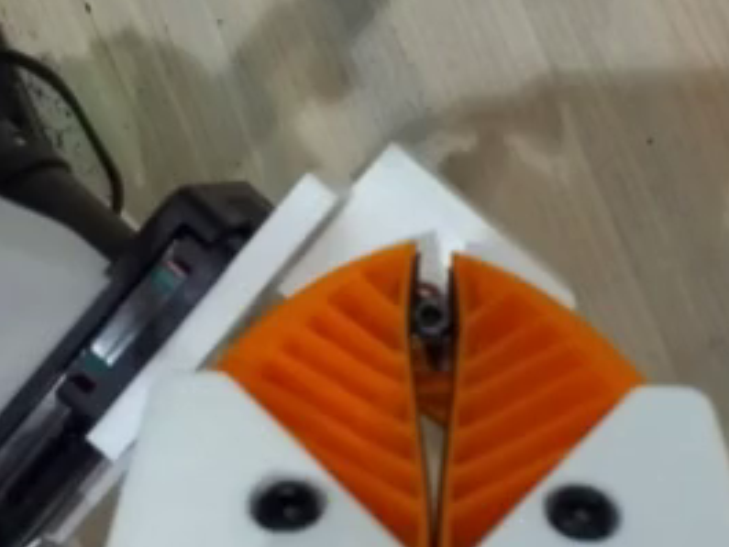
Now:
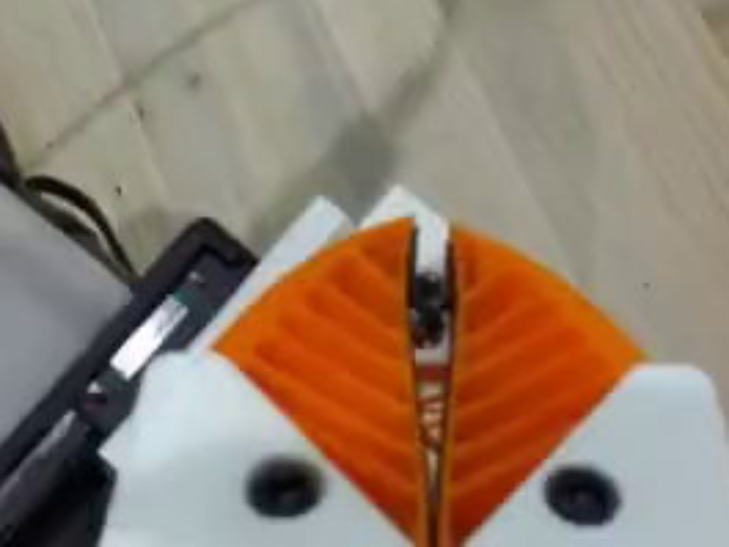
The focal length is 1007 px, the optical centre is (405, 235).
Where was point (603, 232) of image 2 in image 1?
[609, 82]
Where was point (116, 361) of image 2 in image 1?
[97, 347]
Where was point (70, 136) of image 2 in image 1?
out of view
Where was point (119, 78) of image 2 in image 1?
out of view
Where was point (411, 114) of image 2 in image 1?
out of view
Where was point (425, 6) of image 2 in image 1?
out of view
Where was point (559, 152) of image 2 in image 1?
out of view
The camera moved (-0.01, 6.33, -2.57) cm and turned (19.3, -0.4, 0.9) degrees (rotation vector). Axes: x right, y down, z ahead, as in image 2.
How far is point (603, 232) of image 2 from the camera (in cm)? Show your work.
In image 1: (609, 82)
Lens distortion: small
With the camera's turn undone = (609, 82) rotated by (-19.3, 0.4, -0.9) degrees = (618, 421)
Shift in y = 421 - 232 = 189 px
Pixels from centre = 421 - 235 = 186 px
Depth = (focal length * move down - pixels from centre * move ahead) / shift = (1007 * 6.33 - 186 * (-2.57)) / 189 = (6374.31 - (-478.02)) / 189 = 6852.33 / 189 = 36.3 cm
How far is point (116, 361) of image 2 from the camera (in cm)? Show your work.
In image 1: (97, 347)
Lens distortion: small
With the camera's turn undone = (97, 347) rotated by (-19.3, 0.4, -0.9) degrees = (78, 723)
Shift in y = 723 - 361 = 362 px
Pixels from centre = 723 - 235 = 488 px
Depth = (focal length * move down - pixels from centre * move ahead) / shift = (1007 * 6.33 - 488 * (-2.57)) / 362 = (6374.31 - (-1254.16)) / 362 = 7628.47 / 362 = 21.1 cm
